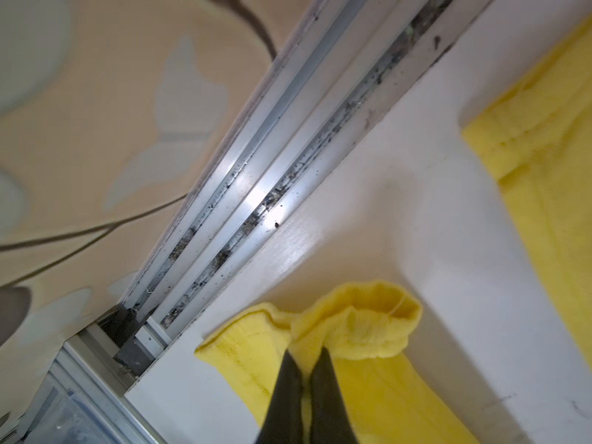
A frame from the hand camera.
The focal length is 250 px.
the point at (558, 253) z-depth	102 millimetres
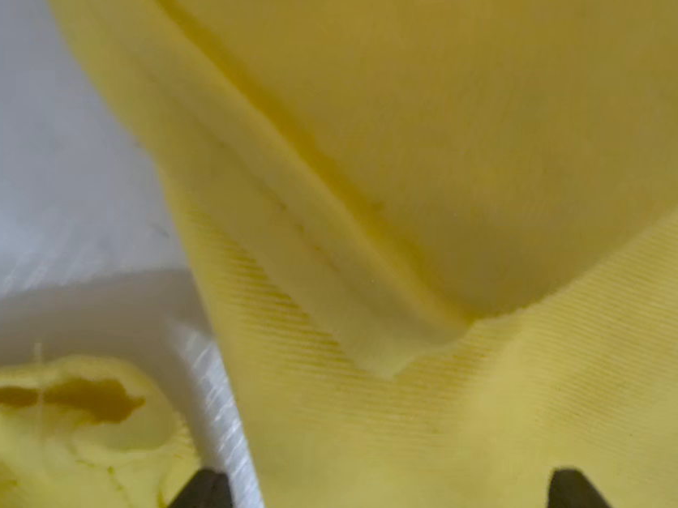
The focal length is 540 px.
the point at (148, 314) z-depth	116 millimetres
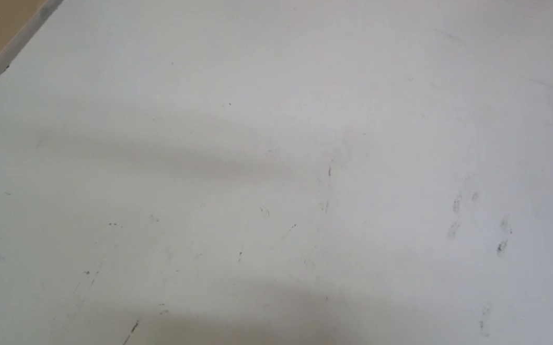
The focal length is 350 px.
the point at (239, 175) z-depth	199 millimetres
